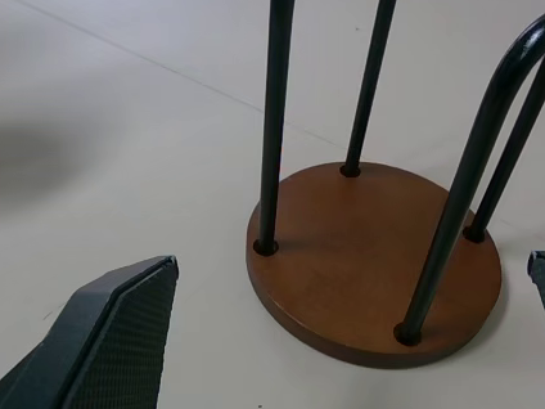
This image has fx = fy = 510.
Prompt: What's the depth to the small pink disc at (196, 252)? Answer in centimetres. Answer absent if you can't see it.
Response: absent

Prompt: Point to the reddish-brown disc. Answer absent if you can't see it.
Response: (375, 273)

